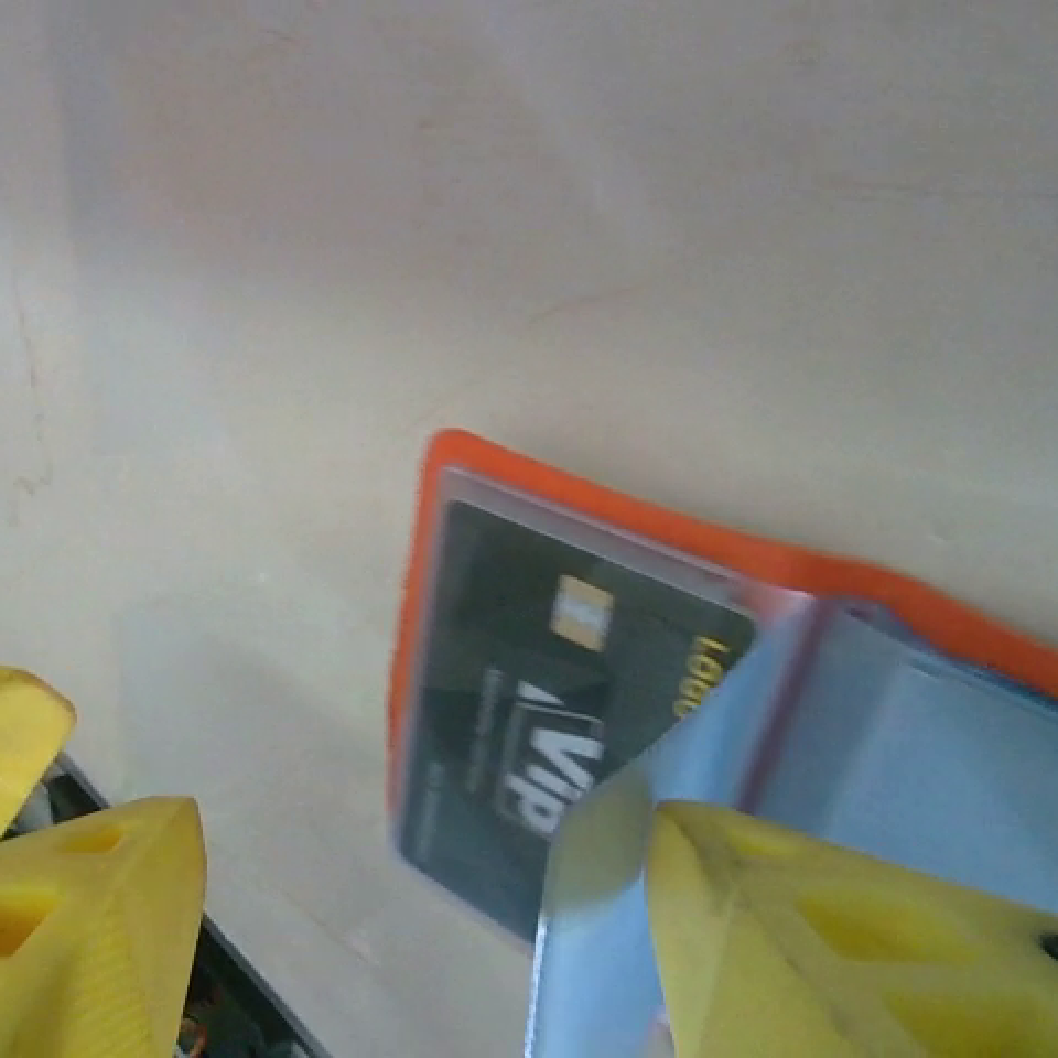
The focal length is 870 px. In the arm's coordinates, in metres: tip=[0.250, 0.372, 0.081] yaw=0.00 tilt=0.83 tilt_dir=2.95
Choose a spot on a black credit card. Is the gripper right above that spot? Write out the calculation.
Black credit card: at (567, 655)
Spot straight below the gripper: (688, 680)
Error right in the picture: about -0.022 m
Error up in the picture: about -0.004 m
Picture right, in the arm's axes = (cos(yaw), sin(yaw)) = (cos(0.00), sin(0.00)) = (1.000, 0.000)
Picture up, in the arm's axes = (-sin(yaw), cos(yaw)) = (0.000, 1.000)
Move = error right * picture right + error up * picture up = -0.022 * (1.000, 0.000) + (-0.004) * (0.000, 1.000) = (-0.022, -0.004) m
New position = tip + move = (0.250, 0.372) + (-0.022, -0.004) = (0.228, 0.368) m
Distance to move = sqrt((-0.022)^2 + (-0.004)^2) = 0.022 m
Lined up (within 0.02 m)? 0.022 >= 0.02, so no
